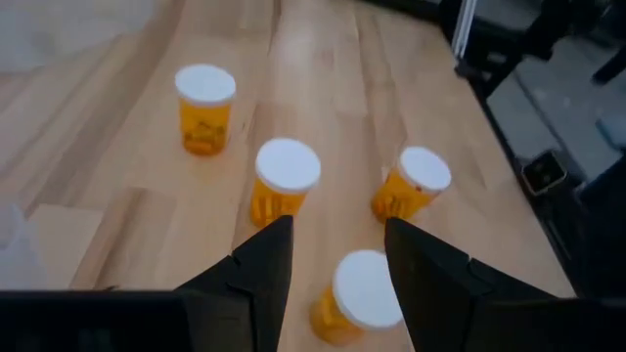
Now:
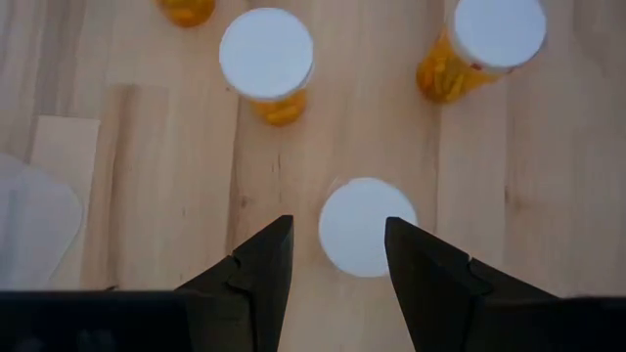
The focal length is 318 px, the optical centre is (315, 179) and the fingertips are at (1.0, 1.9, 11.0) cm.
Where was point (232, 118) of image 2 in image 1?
[232, 220]
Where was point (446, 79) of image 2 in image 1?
[394, 206]
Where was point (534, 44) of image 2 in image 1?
[447, 180]
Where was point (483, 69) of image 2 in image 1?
[422, 191]
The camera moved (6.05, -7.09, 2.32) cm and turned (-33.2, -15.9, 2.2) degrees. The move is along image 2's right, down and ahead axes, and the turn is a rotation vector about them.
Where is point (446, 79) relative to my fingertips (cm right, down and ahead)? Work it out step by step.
Same point in image 1: (394, 206)
Lens distortion: small
Without the rotation = (394, 206) rotated by (33.2, 15.9, -2.2) degrees = (518, -10)
Parallax in y = -10 - 79 = -89 px
Pixels from centre = -10 - 179 = -189 px
Depth = (focal length * move down - pixels from centre * move ahead) / parallax = (318 * (-7.09) - (-189) * 2.32) / (-89) = (-2254.62 - (-438.48)) / (-89) = -1816.14 / (-89) = 20.4 cm
Right of the camera = (x - centre x) * depth / focal length = (446 - 315) * 20.4 / 318 = 8.4 cm
Down from the camera = (y - centre y) * depth / focal length = (79 - 179) * 20.4 / 318 = -6.4 cm
From the fingertips = (right, down, depth) - fingertips = (8.4, -6.4, 20.4) - (1.0, 1.9, 11.0) = (7.4, -8.3, 9.4) cm
Between the fingers? no
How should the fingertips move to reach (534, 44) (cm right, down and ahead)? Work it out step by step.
Same point in image 1: (447, 180)
Lens distortion: small
Without the rotation = (447, 180) rotated by (33.2, 15.9, -2.2) degrees = (613, -63)
Parallax in y = -63 - 44 = -107 px
Pixels from centre = -63 - 179 = -242 px
Depth = (focal length * move down - pixels from centre * move ahead) / parallax = (318 * (-7.09) - (-242) * 2.32) / (-107) = (-2254.62 - (-561.44)) / (-107) = -1693.18 / (-107) = 15.8 cm
Right of the camera: about 11.1 cm
Down from the camera: about -6.8 cm
From the fingertips = (right, down, depth) - fingertips = (11.1, -6.8, 15.8) - (1.0, 1.9, 11.0) = (10.1, -8.7, 4.8) cm
Between the fingers? no
